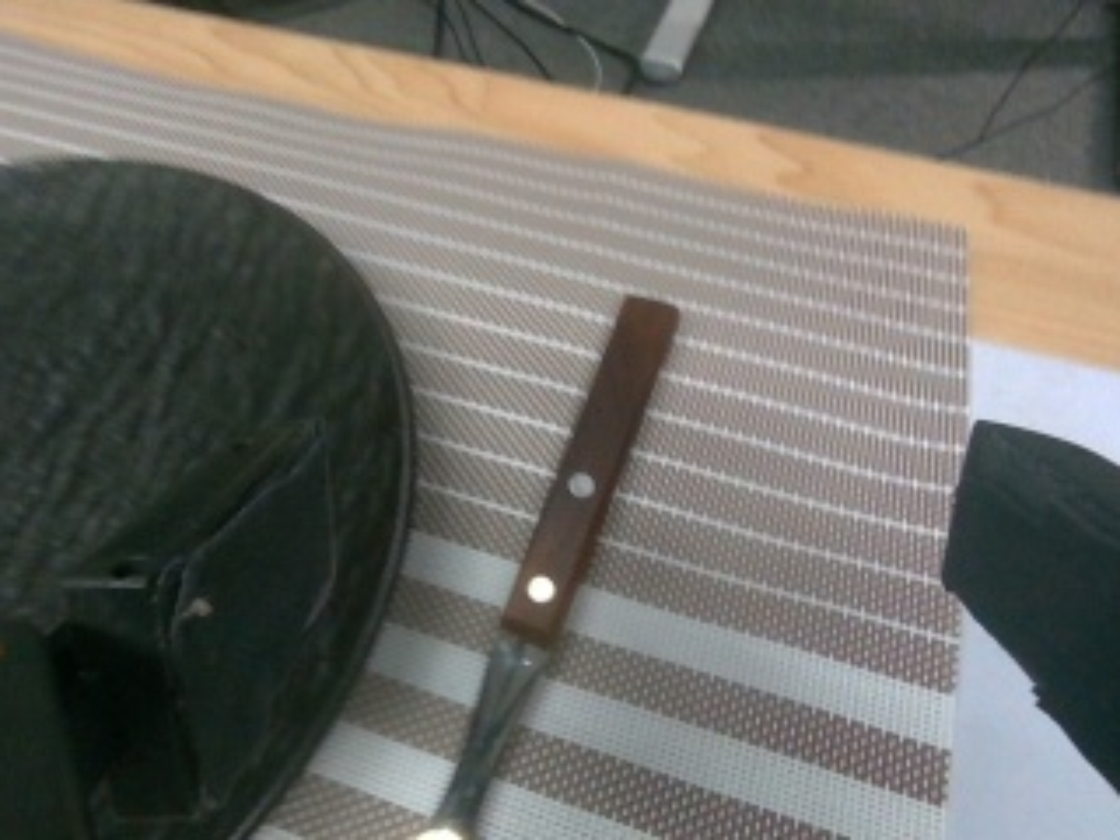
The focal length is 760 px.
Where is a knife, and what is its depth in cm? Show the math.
Pixel: (575, 505)
Opposite edges: (521, 563), (580, 585)
Size in pixels = sqrt((580 - 521)^2 + (585 - 563)^2) = 63 px
Real size ≈ 1.4 cm
Distance = focal length * real size / size in pixels = 760 * 1.4 / 63 = 16.9 cm
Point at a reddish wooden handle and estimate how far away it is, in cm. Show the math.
Pixel: (561, 551)
Opposite edges: (560, 459), (616, 480)
Size in pixels = sqrt((616 - 560)^2 + (480 - 459)^2) = 60 px
Real size ≈ 1.4 cm
Distance = focal length * real size / size in pixels = 760 * 1.4 / 60 = 17.7 cm
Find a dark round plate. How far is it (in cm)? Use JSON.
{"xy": [92, 316], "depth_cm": 20.0}
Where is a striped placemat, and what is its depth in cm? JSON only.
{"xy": [740, 708], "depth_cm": 16.3}
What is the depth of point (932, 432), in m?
0.198
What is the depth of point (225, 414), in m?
0.185
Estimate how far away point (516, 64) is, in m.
1.278
